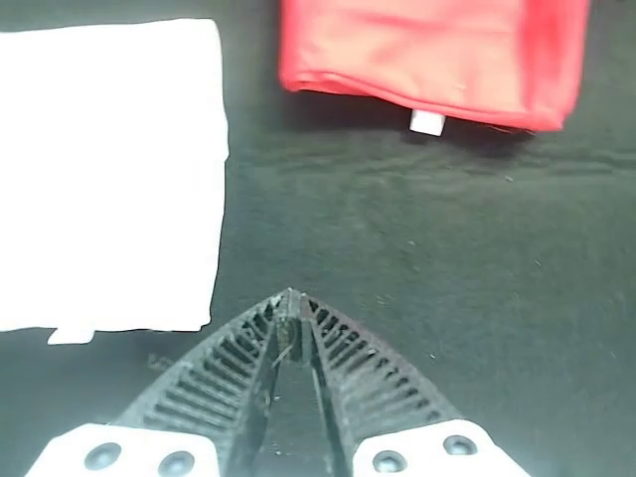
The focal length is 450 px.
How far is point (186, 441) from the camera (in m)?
0.07
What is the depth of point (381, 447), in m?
0.07
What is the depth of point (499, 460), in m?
0.08
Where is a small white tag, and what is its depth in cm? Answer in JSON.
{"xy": [427, 122], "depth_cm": 25.6}
